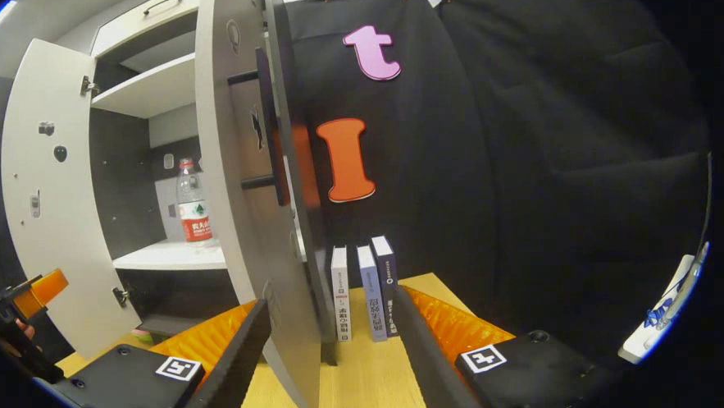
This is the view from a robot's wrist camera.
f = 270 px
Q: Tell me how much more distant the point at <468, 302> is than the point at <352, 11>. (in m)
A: 0.217 m
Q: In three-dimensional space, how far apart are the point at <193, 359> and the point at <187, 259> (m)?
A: 0.518 m
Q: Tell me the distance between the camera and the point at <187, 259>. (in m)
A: 0.474 m
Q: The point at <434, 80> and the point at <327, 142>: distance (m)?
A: 0.491 m
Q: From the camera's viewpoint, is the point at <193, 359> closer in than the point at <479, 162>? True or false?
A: true
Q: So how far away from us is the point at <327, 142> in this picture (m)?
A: 0.828 m
